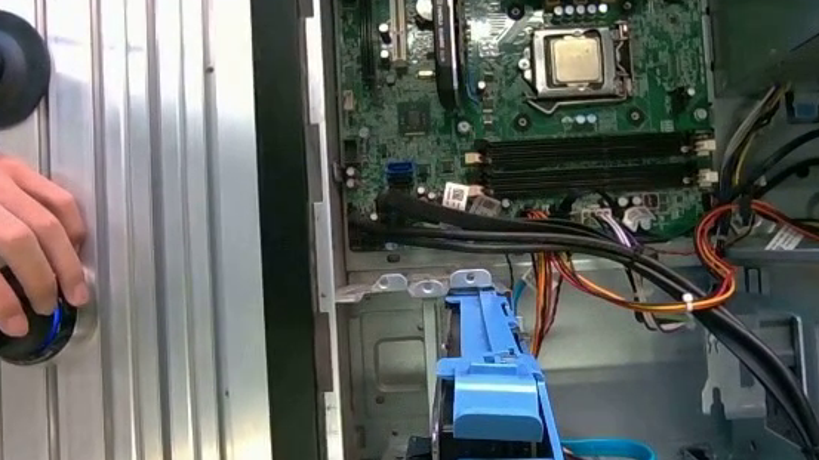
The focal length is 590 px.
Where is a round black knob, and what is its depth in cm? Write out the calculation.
Pixel: (14, 52)
Edges: (14, 15), (14, 123)
Size in the image = 123 − 15 = 108 px
True size ≈ 7.5 cm
Depth = focal length × true size ÷ size in the image = 590 × 7.5 ÷ 108 = 41.0 cm
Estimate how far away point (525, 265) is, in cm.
33.5
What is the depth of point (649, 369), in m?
0.40
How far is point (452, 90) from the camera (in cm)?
32.8
